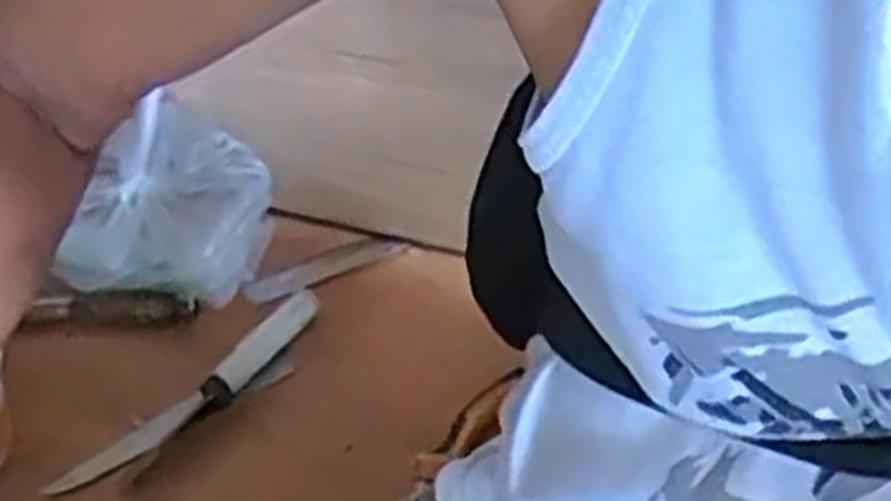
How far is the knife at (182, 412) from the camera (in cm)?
72.4
